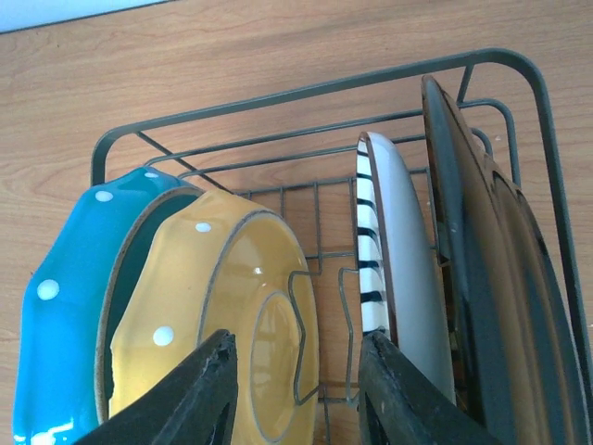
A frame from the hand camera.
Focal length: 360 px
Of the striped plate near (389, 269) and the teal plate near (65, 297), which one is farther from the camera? teal plate
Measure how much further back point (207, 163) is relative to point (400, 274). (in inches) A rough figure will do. 10
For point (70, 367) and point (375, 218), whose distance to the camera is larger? point (70, 367)
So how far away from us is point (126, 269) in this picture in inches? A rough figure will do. 6
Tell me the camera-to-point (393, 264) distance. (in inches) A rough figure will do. 4
